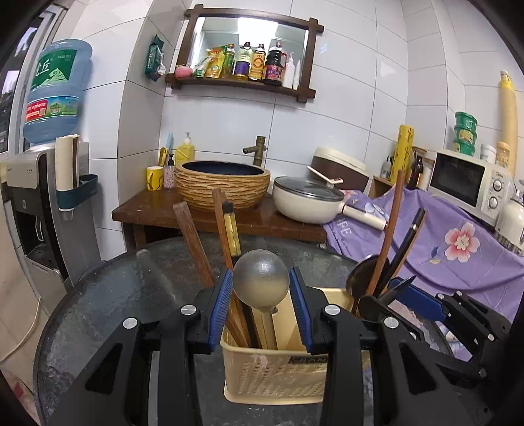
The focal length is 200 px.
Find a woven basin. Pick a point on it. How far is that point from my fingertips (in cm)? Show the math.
Where the fingertips would meet: pixel (261, 273), depth ≈ 13.1 cm
Woven basin: pixel (244, 183), depth ≈ 65.6 cm
Ahead = object depth - fingertip depth = 65.6 - 13.1 = 52.5 cm
Right of the fingertips ≈ -5.6 cm
Down from the fingertips ≈ -15.6 cm
Straight-line distance = sqrt(ahead^2 + right^2 + down^2) = sqrt(52.5^2 + (-5.6)^2 + (-15.6)^2) = 55.1 cm
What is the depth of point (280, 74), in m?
0.761
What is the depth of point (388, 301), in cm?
11.7
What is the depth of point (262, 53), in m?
0.731
